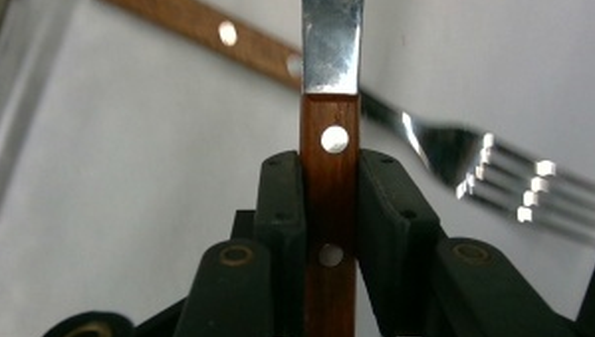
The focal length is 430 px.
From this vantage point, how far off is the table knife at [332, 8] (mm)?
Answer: About 85 millimetres
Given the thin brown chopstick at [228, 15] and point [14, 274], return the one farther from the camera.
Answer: This photo doesn't show any thin brown chopstick.
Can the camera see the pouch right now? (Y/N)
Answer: N
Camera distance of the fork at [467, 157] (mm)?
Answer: About 157 millimetres
